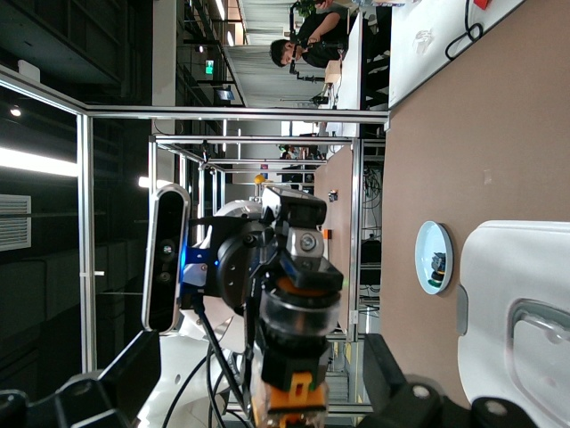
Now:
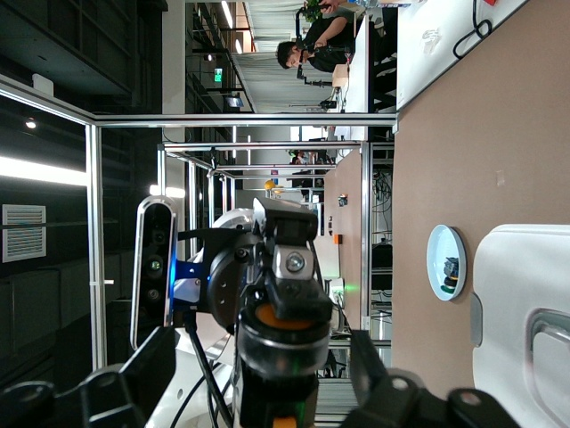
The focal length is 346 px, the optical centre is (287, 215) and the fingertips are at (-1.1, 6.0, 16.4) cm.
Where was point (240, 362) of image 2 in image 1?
[259, 329]
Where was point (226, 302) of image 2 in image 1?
[234, 284]
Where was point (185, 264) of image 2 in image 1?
[193, 250]
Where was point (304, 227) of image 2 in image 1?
[314, 213]
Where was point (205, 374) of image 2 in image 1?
[211, 352]
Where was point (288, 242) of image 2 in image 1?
[300, 225]
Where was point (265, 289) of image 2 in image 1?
[280, 266]
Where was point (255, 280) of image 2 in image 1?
[268, 259]
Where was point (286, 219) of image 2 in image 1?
[298, 205]
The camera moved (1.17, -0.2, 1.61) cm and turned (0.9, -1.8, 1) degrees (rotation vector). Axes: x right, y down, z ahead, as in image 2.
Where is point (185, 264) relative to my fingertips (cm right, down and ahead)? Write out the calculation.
In image 1: (193, 250)
Lens distortion: small
With the camera's turn undone = (193, 250) rotated by (-0.9, 1.8, -1) degrees = (205, 257)
Parallax in x = 205 - 185 = 20 px
Pixels from centre = 205 - 287 = -82 px
Depth = (focal length * move right - pixels from centre * move ahead) / parallax = (346 * 1.17 - (-82) * 1.61) / 20 = (404.82 - (-132.02)) / 20 = 536.84 / 20 = 26.8 cm
Right of the camera = (x - centre x) * depth / focal length = (185 - 287) * 26.8 / 346 = -7.9 cm
Down from the camera = (y - centre y) * depth / focal length = (264 - 215) * 26.8 / 346 = 3.8 cm
From the fingertips = (right, down, depth) - fingertips = (-7.9, 3.8, 26.8) - (-1.1, 6.0, 16.4) = (-6.8, -2.2, 10.4) cm
Between the fingers? no
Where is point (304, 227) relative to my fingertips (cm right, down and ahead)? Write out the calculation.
In image 1: (314, 213)
Lens distortion: small
With the camera's turn undone = (314, 213) rotated by (-0.9, 1.8, -1) degrees = (325, 218)
Parallax in x = 325 - 304 = 21 px
Pixels from centre = 325 - 287 = 38 px
Depth = (focal length * move right - pixels from centre * move ahead) / parallax = (346 * 1.17 - 38 * 1.61) / 21 = (404.82 - 61.18) / 21 = 343.64 / 21 = 16.4 cm
Right of the camera = (x - centre x) * depth / focal length = (304 - 287) * 16.4 / 346 = 0.8 cm
Down from the camera = (y - centre y) * depth / focal length = (227 - 215) * 16.4 / 346 = 0.6 cm
From the fingertips = (right, down, depth) - fingertips = (0.8, 0.6, 16.4) - (-1.1, 6.0, 16.4) = (1.9, -5.4, 0.0) cm
Between the fingers? no
